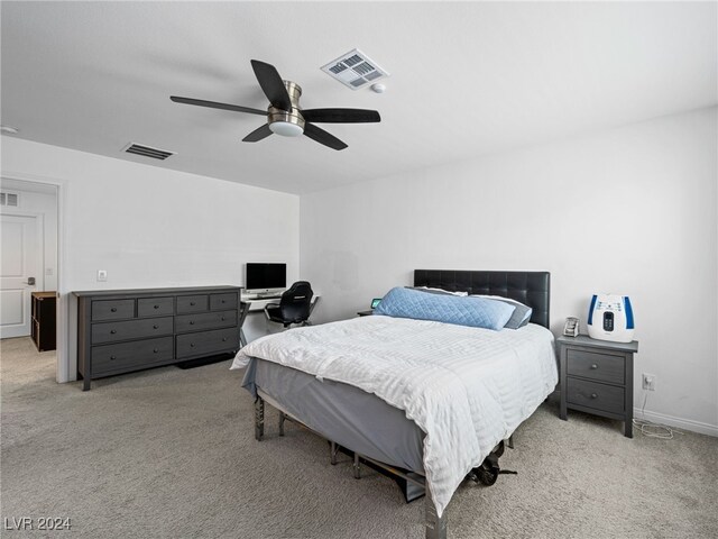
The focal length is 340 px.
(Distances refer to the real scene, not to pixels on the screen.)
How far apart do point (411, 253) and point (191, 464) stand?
3.14 meters

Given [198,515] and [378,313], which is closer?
[198,515]

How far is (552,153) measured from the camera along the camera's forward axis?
3.26 metres

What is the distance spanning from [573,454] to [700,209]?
208 cm

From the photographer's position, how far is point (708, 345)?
8.43 feet

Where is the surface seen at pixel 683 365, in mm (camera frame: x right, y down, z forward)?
(2545, 752, 2658)

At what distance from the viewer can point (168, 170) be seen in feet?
14.2

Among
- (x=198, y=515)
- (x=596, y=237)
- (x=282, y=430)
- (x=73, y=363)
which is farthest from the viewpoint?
(x=73, y=363)

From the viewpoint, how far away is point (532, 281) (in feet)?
10.9

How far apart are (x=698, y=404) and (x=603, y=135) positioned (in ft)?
7.53

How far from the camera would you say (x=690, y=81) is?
2.22 meters

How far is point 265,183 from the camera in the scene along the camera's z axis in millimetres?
5016

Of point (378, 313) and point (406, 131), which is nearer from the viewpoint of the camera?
point (406, 131)

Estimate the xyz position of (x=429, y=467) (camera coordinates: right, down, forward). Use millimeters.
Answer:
(286, 807, 1383)

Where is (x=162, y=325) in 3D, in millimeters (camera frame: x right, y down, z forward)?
(-2220, 626, 3824)

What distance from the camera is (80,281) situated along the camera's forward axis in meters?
3.72

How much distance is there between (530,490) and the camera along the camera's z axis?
74.5 inches

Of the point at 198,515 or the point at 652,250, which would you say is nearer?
the point at 198,515

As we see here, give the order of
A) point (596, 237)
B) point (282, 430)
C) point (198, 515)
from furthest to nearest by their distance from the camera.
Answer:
point (596, 237), point (282, 430), point (198, 515)

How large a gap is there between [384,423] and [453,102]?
227 cm

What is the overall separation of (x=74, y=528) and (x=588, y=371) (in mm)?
3374

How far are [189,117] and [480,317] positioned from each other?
297cm

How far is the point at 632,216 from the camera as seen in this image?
286 centimetres
